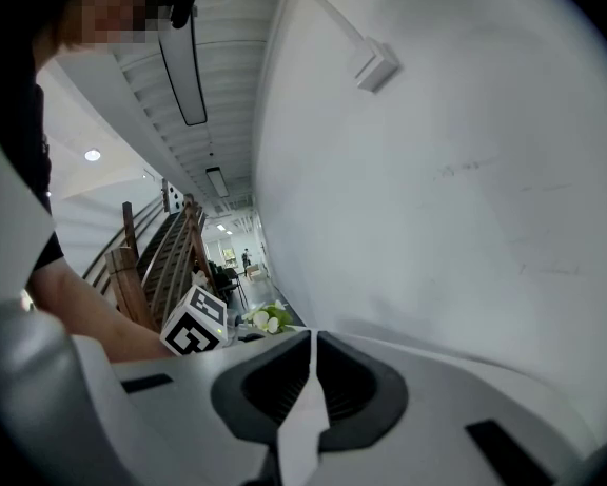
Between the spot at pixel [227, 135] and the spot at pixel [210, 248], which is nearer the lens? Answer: the spot at pixel [227, 135]
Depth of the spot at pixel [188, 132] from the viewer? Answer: 4.9 feet
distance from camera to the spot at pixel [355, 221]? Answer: 1.5 feet
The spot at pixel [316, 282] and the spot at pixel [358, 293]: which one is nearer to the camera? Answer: the spot at pixel [358, 293]
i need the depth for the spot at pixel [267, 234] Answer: 8.5 feet
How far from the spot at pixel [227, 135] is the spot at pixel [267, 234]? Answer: 5.1 feet
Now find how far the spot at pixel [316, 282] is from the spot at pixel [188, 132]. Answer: 7.2 feet
